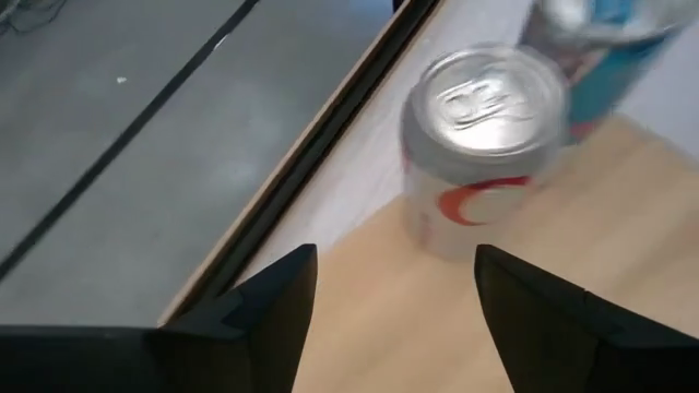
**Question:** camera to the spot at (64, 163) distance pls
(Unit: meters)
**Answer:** Approximately 1.498 meters.

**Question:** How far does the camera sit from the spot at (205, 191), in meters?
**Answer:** Approximately 1.343 meters.

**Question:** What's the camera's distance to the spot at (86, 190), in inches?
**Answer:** Approximately 56.4 inches.

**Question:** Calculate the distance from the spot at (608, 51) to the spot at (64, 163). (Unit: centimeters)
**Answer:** Approximately 191.1 centimeters.

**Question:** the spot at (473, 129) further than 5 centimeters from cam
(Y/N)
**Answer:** Y.

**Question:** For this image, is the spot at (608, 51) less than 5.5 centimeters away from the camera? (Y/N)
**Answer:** N.

